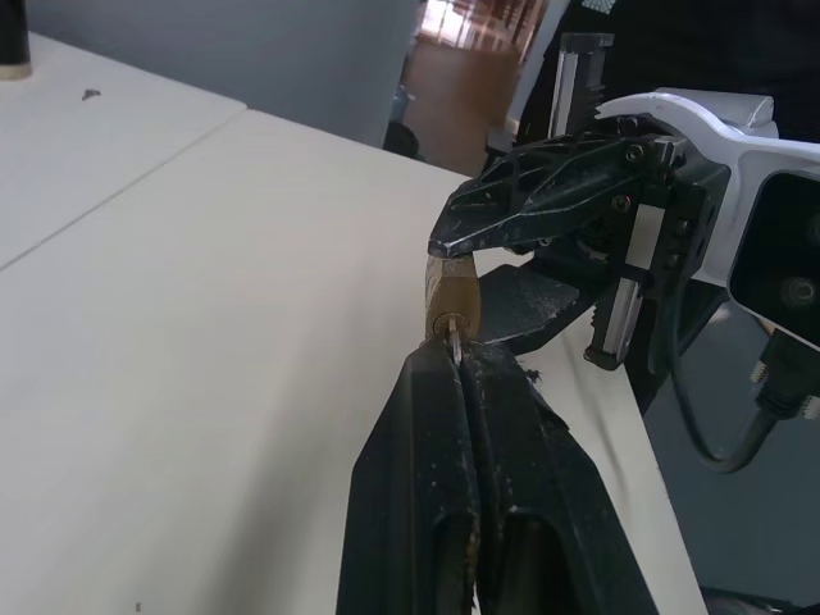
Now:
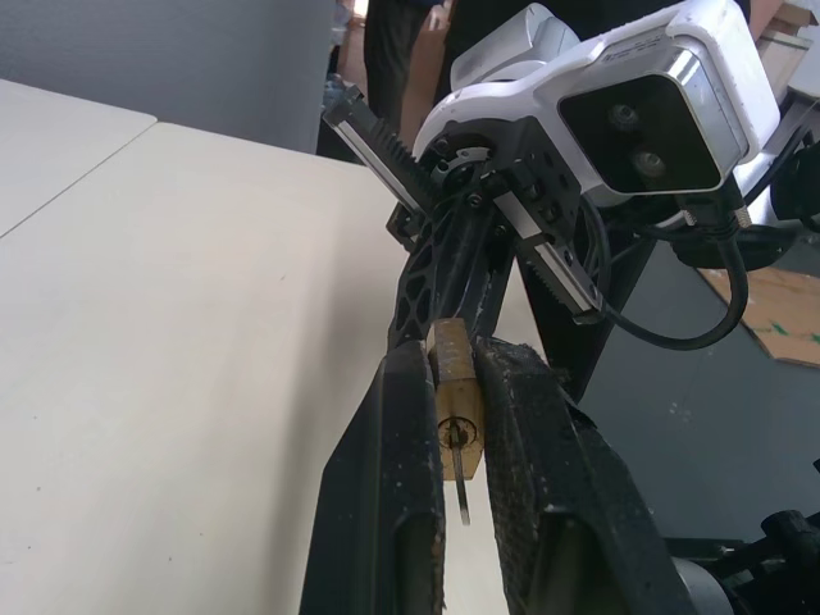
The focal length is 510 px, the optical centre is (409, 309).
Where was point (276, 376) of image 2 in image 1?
[360, 352]
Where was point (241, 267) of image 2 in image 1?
[325, 248]
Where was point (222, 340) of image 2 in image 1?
[309, 313]
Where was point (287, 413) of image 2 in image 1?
[371, 388]
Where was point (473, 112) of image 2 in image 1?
moved
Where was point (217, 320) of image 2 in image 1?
[304, 295]
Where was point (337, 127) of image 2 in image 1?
moved
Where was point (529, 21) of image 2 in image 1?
moved
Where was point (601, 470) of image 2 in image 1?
on the gripper
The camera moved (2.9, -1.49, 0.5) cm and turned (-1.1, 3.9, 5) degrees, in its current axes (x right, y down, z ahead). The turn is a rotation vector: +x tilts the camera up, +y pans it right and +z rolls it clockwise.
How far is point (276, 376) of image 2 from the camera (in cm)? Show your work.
In image 1: (360, 352)
Lens distortion: small
Without the rotation = (360, 352) rotated by (1.1, -3.9, -5) degrees = (328, 348)
Disparity in x = 328 - 276 = 52 px
Pixels from centre = 328 - 409 = -81 px
Depth = (focal length * move right - pixels from centre * move ahead) / disparity = (510 * 2.9 - (-81) * 0.5) / 52 = (1479 - (-40.5)) / 52 = 1519.5 / 52 = 29.2 cm
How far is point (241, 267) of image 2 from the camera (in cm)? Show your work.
In image 1: (325, 248)
Lens distortion: small
Without the rotation = (325, 248) rotated by (1.1, -3.9, -5) degrees = (283, 246)
Disparity in x = 283 - 241 = 42 px
Pixels from centre = 283 - 409 = -126 px
Depth = (focal length * move right - pixels from centre * move ahead) / disparity = (510 * 2.9 - (-126) * 0.5) / 42 = (1479 - (-63)) / 42 = 1542 / 42 = 36.7 cm
